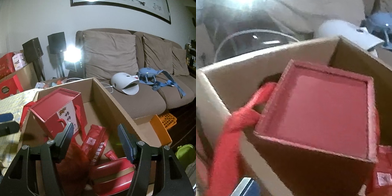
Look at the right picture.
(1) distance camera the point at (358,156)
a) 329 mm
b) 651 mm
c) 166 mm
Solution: c
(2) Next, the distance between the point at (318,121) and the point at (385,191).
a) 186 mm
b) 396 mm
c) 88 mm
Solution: c
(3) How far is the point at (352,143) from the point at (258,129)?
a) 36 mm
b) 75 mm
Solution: b
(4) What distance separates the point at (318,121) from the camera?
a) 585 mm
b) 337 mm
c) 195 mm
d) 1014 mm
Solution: c
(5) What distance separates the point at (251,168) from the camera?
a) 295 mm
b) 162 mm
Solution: b
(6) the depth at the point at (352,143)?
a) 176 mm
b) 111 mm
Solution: a
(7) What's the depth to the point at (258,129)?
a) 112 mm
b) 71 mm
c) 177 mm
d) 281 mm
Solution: c
